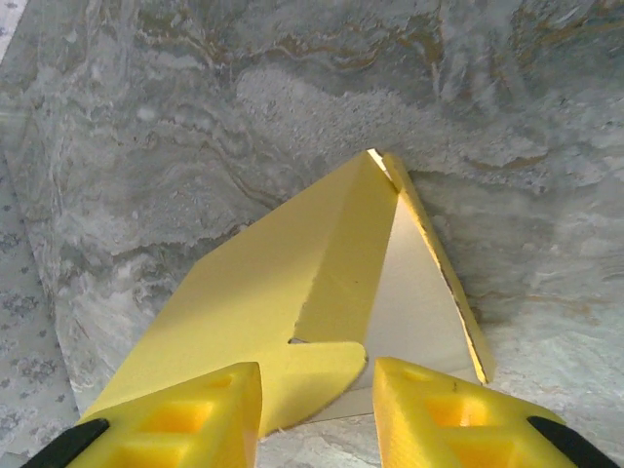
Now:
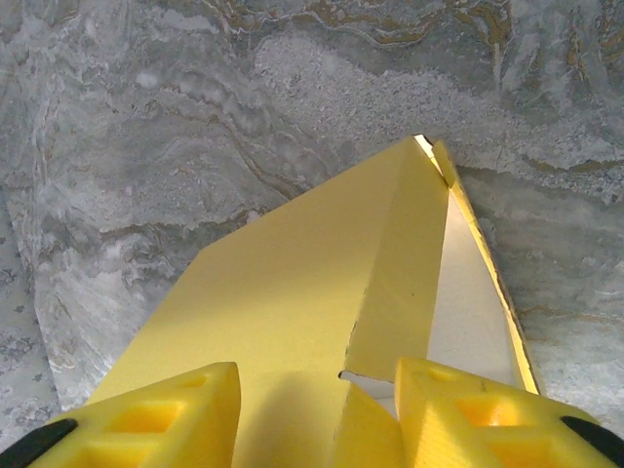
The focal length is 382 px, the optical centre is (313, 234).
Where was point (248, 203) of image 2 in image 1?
[238, 218]
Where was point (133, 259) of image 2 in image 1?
[141, 278]
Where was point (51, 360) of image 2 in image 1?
[72, 380]
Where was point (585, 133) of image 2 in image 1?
[512, 134]
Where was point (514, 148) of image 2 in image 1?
[456, 152]
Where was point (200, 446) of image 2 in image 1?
on the gripper
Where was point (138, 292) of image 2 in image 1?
[148, 308]
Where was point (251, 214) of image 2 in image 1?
[241, 227]
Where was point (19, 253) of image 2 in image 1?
[40, 281]
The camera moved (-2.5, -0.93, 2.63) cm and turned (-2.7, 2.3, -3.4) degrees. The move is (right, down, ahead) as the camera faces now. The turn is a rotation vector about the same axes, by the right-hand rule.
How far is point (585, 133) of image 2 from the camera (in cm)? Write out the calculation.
Same point in image 1: (512, 134)
Lens distortion: small
Corrected for the turn = (512, 134) rotated by (2.7, -2.3, 3.4) degrees = (501, 128)
Disparity in x = 501 - 585 = -84 px
Pixels from centre = 501 - 313 = 188 px
Depth = (focal length * move right - pixels from centre * move ahead) / disparity = (382 * (-2.5) - 188 * 2.63) / (-84) = (-955 - 494.44) / (-84) = -1449.44 / (-84) = 17.3 cm
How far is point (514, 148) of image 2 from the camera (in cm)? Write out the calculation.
Same point in image 1: (456, 152)
Lens distortion: small
Corrected for the turn = (456, 152) rotated by (2.7, -2.3, 3.4) degrees = (445, 142)
Disparity in x = 445 - 514 = -69 px
Pixels from centre = 445 - 313 = 132 px
Depth = (focal length * move right - pixels from centre * move ahead) / disparity = (382 * (-2.5) - 132 * 2.63) / (-69) = (-955 - 347.16) / (-69) = -1302.16 / (-69) = 18.9 cm
